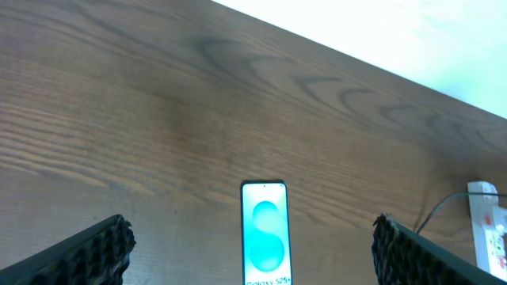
fingertip distance (the phone at pixel (264, 205)) ... 305 mm
